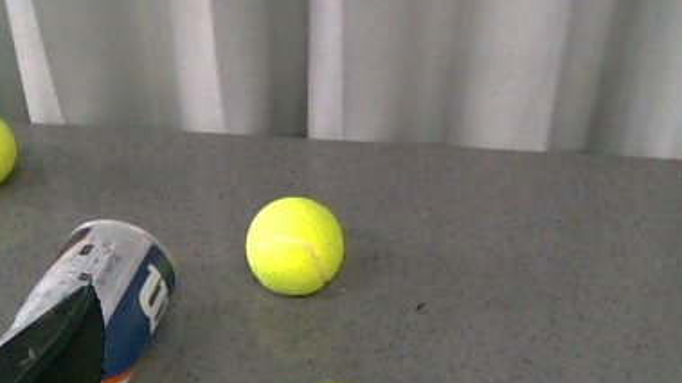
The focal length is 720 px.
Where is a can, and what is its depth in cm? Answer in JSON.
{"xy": [112, 258], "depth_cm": 42.6}
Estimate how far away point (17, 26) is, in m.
0.660
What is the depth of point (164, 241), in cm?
56.3
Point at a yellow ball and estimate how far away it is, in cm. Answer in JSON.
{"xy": [292, 236], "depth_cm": 47.9}
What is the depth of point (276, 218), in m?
0.488
